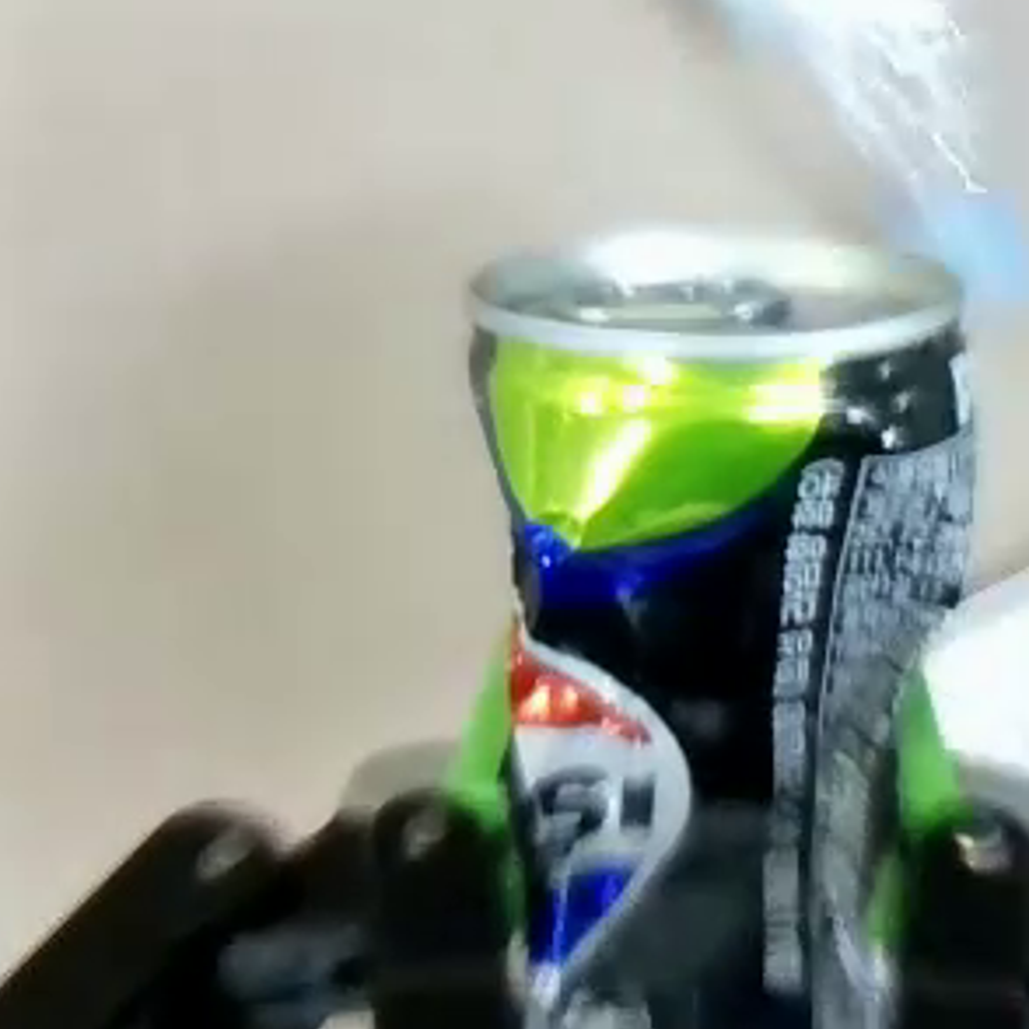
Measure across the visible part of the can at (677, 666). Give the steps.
True span ≈ 4.0 cm
Edge pixels: (510, 682), (918, 644)
Apparent span = sqrt((918 - 510)^2 + (682 - 644)^2) = 410 px
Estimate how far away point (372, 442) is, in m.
0.326
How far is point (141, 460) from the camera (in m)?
0.309
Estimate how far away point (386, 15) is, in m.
0.321
